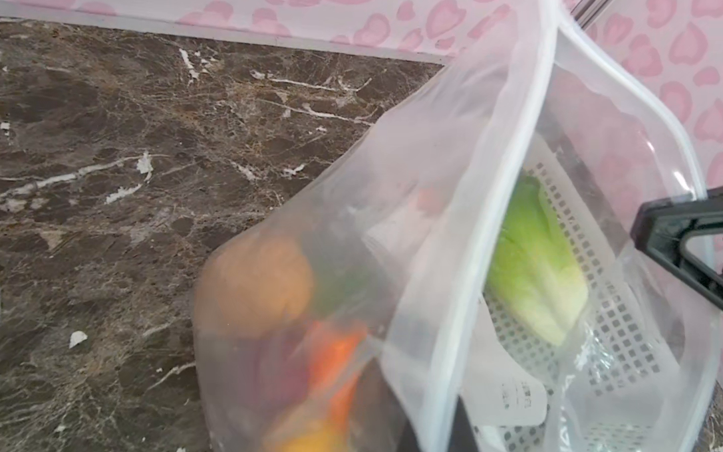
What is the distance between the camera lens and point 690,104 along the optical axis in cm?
64.9

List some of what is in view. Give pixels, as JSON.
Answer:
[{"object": "cabbage", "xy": [531, 276]}, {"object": "pale zipper", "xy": [501, 171]}]

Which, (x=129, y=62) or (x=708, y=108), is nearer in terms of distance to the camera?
(x=129, y=62)

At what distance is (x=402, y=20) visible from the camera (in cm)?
64.4

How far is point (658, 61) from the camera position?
677 millimetres

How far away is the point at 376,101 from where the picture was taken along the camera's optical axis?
1.938ft

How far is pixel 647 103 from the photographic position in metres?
0.146

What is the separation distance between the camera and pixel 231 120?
1.587 ft

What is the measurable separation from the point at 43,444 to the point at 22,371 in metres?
0.045

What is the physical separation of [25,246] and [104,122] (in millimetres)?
118

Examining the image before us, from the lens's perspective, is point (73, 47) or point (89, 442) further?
point (73, 47)

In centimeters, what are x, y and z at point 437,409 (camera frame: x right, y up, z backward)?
(1.5, -3.2, -8.7)

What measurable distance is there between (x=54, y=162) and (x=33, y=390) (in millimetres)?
162

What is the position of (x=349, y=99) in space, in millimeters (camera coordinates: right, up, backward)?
(-13, 153, -571)

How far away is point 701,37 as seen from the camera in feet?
2.025

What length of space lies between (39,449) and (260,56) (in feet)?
1.272

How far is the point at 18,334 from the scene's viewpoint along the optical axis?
341 mm

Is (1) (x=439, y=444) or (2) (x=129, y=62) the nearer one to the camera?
(1) (x=439, y=444)
